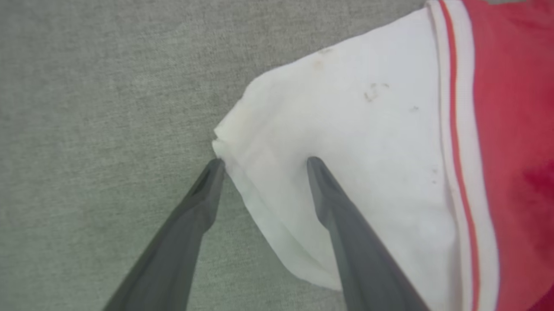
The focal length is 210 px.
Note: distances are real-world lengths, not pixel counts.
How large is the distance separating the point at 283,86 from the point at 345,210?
0.07 meters

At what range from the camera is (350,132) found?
10.7 centimetres

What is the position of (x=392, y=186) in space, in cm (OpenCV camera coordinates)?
(6.1, 2.0, 11.0)

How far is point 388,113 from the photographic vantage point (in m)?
0.11

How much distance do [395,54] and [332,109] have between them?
0.149 ft

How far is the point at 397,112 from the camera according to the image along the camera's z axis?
0.357 ft

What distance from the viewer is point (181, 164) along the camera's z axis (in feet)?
0.34

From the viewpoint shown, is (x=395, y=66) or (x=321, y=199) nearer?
(x=321, y=199)

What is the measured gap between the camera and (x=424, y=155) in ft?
0.36

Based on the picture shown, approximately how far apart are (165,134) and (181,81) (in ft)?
0.09

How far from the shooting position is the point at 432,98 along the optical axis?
110mm

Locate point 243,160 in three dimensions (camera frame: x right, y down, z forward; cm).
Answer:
(-1.6, 0.6, 10.7)

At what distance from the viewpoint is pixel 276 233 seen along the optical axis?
0.11 metres

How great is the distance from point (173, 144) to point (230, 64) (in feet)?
0.16

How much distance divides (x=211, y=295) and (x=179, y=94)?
107mm

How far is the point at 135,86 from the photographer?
0.10 metres

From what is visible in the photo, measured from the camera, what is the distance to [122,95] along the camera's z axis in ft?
0.33

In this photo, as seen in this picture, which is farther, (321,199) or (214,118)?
(214,118)

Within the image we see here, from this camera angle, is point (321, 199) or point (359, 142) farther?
point (359, 142)

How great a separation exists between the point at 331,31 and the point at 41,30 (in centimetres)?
14.6

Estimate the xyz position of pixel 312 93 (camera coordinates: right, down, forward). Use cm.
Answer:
(1.8, -2.8, 10.6)
